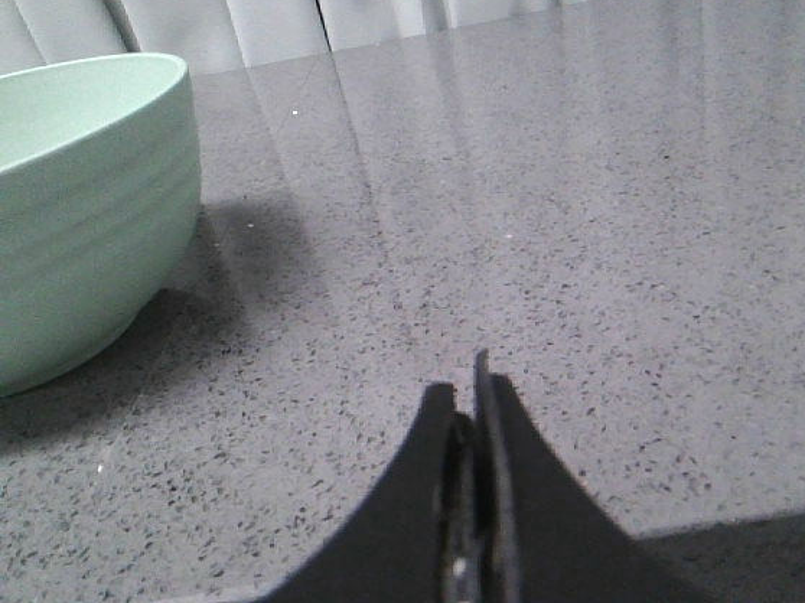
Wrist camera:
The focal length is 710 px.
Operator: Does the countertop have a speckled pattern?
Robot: Yes, it is covered in small dark specks.
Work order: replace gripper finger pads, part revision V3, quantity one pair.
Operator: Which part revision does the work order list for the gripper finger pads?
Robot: Revision V3
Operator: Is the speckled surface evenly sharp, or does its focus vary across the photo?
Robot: The image is somewhat soft and grainy, with the far part of the surface looking blurrier than the nearer part.
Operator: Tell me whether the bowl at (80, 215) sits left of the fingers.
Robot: yes
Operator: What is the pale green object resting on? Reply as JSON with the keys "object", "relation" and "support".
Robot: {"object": "pale green bowl", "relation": "on", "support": "speckled grey countertop"}
